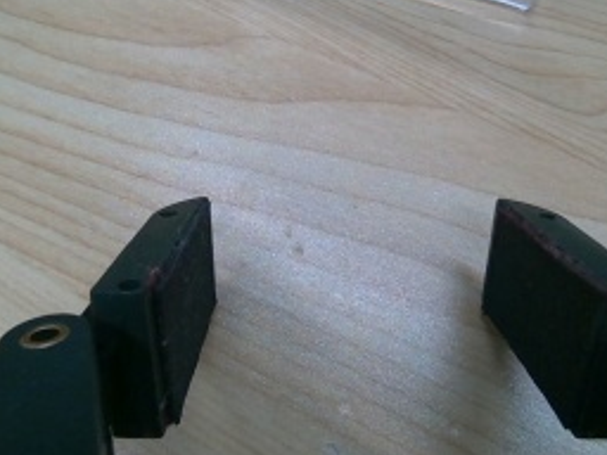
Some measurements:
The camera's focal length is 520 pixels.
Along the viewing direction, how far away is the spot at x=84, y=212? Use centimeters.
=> About 12.4 centimeters
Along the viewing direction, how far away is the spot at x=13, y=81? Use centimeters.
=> About 14.4 centimeters
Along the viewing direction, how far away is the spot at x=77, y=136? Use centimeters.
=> About 13.4 centimeters
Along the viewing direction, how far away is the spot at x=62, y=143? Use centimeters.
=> About 13.4 centimeters
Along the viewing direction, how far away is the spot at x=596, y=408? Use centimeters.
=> About 7.1 centimeters
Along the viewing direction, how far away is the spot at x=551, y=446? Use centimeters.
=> About 9.8 centimeters
